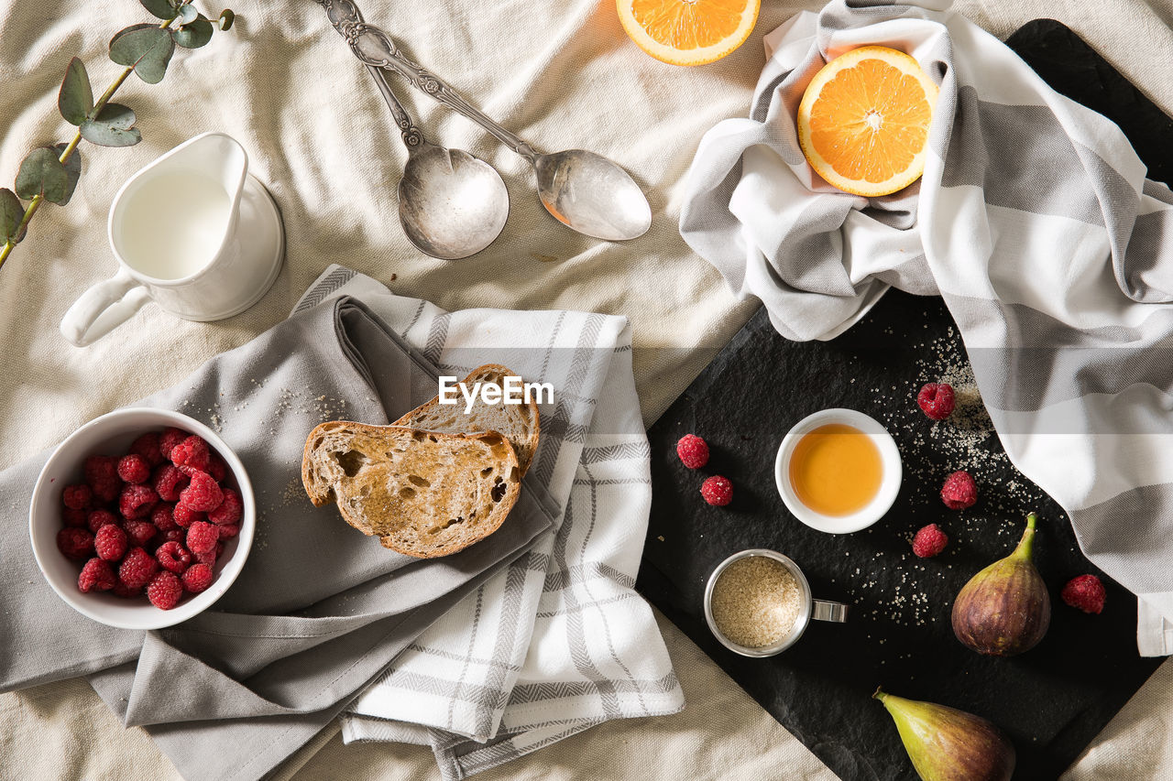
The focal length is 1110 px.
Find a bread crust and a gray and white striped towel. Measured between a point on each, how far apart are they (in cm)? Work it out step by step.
Bread crust: at (411, 484), depth ~ 60.6 cm
Gray and white striped towel: at (565, 580), depth ~ 62.1 cm
Offset in the image plane ~ 10.0 cm
Depth offset = 62.1 - 60.6 = 1.5 cm
Distance = sqrt(offset in the image plane**2 + depth offset**2) = sqrt(10.0**2 + 1.5**2) = 10.1 cm
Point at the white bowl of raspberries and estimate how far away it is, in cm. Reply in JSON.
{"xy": [141, 517], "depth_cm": 56.9}
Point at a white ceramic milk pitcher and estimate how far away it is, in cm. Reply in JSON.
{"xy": [185, 241], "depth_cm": 59.5}
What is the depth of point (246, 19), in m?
0.637
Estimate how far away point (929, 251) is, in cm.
58.9
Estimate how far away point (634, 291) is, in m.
0.645
